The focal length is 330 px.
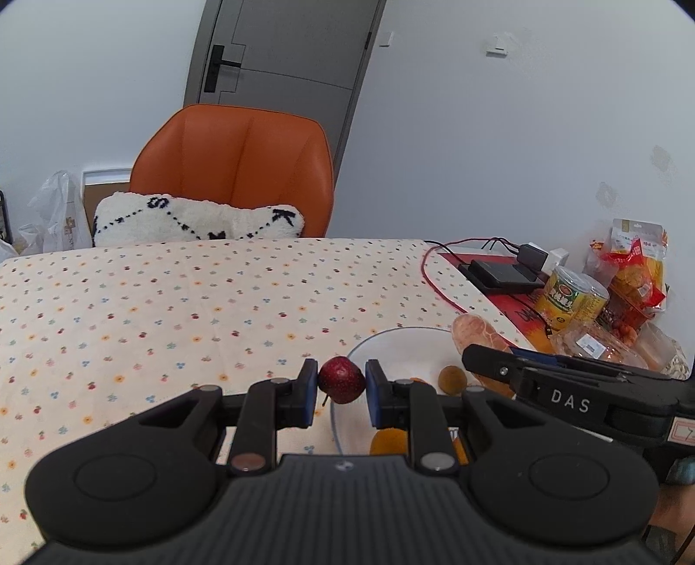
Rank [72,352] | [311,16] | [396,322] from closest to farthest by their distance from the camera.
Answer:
[72,352] → [396,322] → [311,16]

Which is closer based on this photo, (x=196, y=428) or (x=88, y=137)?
(x=196, y=428)

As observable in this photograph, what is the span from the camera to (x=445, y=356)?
29.0 centimetres

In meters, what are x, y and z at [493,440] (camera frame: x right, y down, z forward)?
(0.035, 0.035, 0.064)

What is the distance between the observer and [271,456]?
63 mm

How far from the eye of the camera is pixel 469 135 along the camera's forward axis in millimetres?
984

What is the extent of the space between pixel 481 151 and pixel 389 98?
613 millimetres

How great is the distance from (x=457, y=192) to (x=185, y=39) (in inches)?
52.88

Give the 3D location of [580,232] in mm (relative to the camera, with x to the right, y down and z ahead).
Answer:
(645, -160, 697)

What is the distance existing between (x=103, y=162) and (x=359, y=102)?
52.57 inches

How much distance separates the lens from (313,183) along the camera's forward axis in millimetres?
647

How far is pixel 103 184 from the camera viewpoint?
1109 mm

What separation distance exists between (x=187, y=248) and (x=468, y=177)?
962 mm

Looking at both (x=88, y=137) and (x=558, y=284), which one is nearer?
(x=558, y=284)

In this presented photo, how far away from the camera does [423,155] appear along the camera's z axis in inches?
46.96

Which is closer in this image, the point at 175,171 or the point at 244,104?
the point at 175,171

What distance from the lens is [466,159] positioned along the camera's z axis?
101.2cm

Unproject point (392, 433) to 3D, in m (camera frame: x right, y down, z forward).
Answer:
(0.031, 0.091, 0.192)

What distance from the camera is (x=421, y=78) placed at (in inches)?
44.28

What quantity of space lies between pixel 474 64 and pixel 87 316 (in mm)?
1287

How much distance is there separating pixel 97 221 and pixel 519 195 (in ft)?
3.677

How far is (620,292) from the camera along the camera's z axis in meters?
0.507

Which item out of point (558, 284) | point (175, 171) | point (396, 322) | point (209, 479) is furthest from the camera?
point (175, 171)
